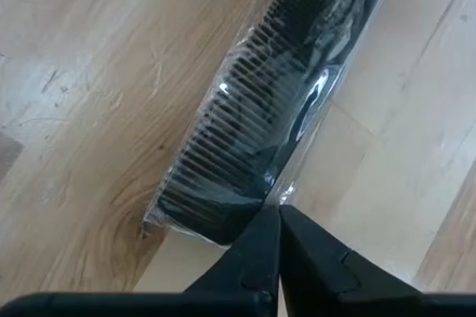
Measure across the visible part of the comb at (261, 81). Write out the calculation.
Actual size ≈ 3.0 cm
Edges: (225, 59), (314, 114)
Size in the image = √((314 - 225)² + (114 - 59)²) = 105 px
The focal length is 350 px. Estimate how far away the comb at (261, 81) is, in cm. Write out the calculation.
Depth = focal length × actual size / size in the image = 350 × 3.0 / 105 = 10.0 cm
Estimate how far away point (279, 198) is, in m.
0.10
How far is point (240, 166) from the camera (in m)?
0.10
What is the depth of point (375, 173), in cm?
11.0
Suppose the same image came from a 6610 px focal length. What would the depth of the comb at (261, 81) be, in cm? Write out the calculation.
Depth = focal length × actual size / size in the image = 6610 × 3.0 / 105 = 188.9 cm
